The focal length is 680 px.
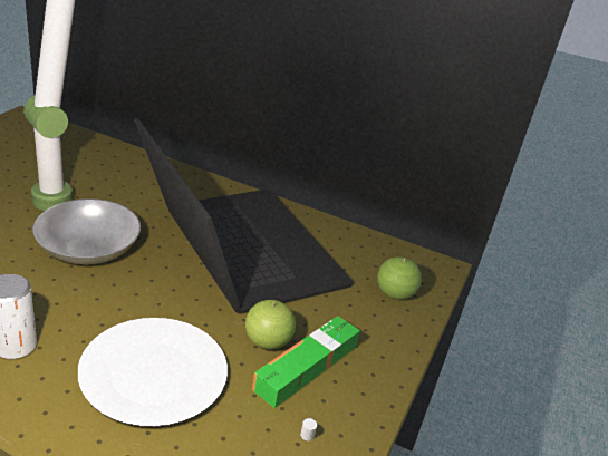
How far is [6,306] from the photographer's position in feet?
3.18

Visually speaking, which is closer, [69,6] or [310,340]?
[310,340]

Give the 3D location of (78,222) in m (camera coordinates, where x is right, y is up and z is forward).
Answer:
(-0.446, 0.011, 1.330)

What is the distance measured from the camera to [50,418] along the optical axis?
95.0cm

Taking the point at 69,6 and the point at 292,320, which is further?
the point at 69,6

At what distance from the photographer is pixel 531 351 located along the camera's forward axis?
88.36 inches

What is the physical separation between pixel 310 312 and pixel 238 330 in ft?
0.47

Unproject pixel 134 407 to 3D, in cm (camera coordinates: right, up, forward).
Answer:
(-24.7, -26.2, 97.9)

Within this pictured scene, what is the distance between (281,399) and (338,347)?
5.32 inches

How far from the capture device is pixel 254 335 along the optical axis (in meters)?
1.10

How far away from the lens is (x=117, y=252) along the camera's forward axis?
1217mm

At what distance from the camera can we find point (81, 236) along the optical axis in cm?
131.0

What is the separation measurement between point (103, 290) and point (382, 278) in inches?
19.88

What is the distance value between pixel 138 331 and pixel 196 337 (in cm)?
9.6

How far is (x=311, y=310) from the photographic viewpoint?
1.23 meters

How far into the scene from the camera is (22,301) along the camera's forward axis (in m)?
0.98
